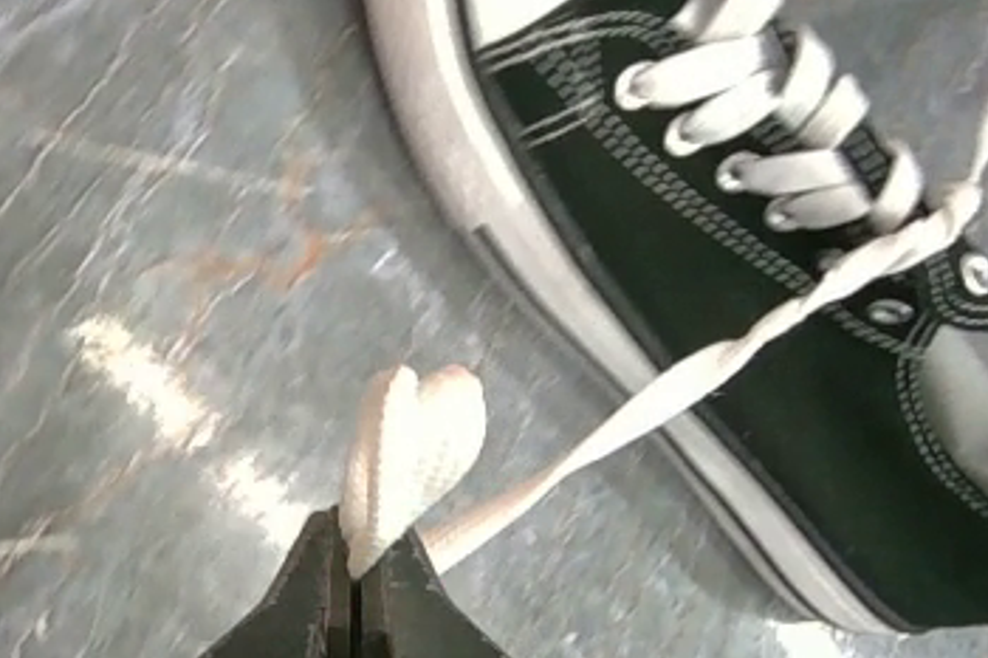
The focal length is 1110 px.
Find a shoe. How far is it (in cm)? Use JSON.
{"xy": [653, 151], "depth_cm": 24.3}
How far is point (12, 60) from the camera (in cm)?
21.1
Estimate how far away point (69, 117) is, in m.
0.22
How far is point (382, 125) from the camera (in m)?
0.25
